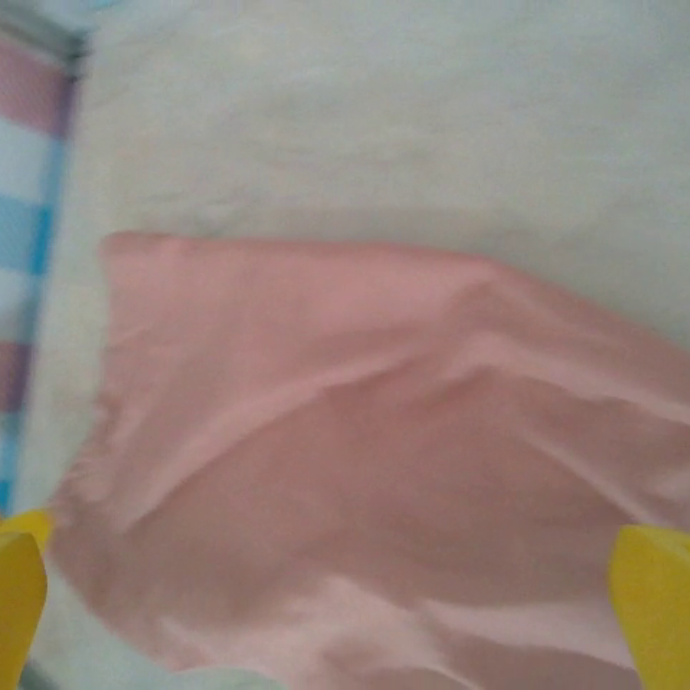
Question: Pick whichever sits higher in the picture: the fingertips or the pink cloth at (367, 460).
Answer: the pink cloth at (367, 460)

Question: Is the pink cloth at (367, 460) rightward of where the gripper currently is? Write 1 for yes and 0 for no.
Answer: 1

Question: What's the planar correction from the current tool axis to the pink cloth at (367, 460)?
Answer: 2.8 cm right / 12.5 cm down

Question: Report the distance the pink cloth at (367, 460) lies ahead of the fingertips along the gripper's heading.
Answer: 18.9 cm

